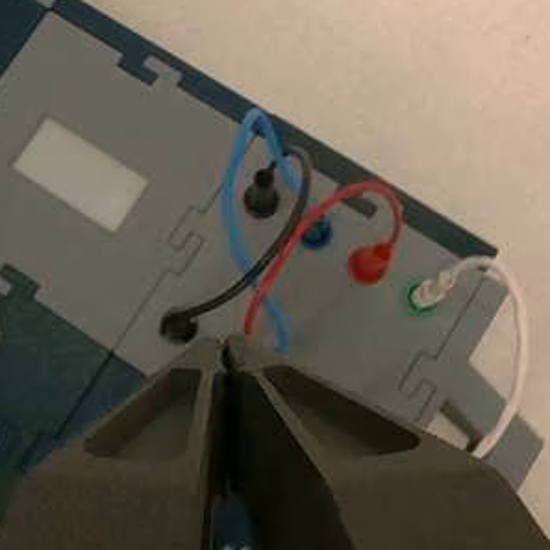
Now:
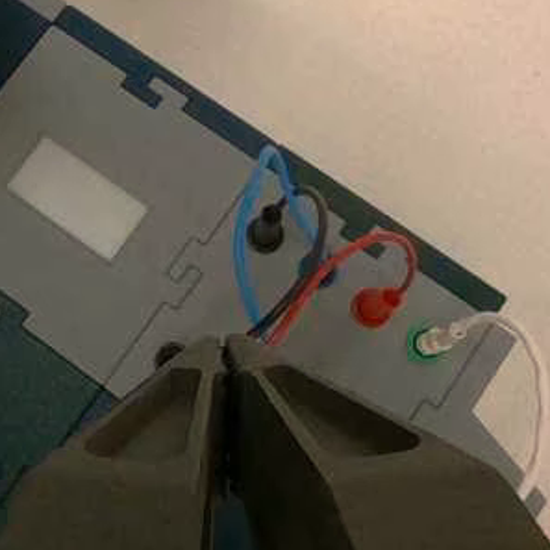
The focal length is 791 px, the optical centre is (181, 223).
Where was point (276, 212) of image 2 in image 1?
[268, 175]
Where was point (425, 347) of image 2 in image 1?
[419, 300]
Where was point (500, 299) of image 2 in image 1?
[491, 251]
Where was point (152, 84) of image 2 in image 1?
[147, 62]
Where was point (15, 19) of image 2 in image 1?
[12, 6]
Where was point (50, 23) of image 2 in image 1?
[48, 9]
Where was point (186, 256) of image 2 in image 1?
[186, 225]
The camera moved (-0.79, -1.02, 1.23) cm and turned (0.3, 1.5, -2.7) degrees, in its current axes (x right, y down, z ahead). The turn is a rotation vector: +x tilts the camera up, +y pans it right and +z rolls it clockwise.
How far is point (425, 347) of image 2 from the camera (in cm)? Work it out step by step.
Match in image 1: (419, 300)
Lens distortion: small
Corrected for the turn = (419, 300) rotated by (-0.3, -1.5, 2.7) degrees = (393, 314)
Shift in y = 314 − 347 = -33 px
Pixels from centre = 314 − 223 = 91 px
Depth = (focal length × move down − pixels from centre × move ahead) ÷ shift = (791 × (-1.02) − 91 × 1.23) ÷ (-33) = (-806.82 − 111.93) ÷ (-33) = -918.75 ÷ (-33) = 27.8 cm
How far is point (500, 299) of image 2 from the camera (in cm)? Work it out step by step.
Match in image 1: (491, 251)
Lens distortion: small
Corrected for the turn = (491, 251) rotated by (-0.3, -1.5, 2.7) degrees = (466, 269)
Shift in x = 466 − 500 = -34 px
Pixels from centre = 466 − 181 = 285 px
Depth = (focal length × move right − pixels from centre × move ahead) ÷ shift = (791 × (-0.79) − 285 × 1.23) ÷ (-34) = (-624.89 − 350.55) ÷ (-34) = -975.44 ÷ (-34) = 28.7 cm
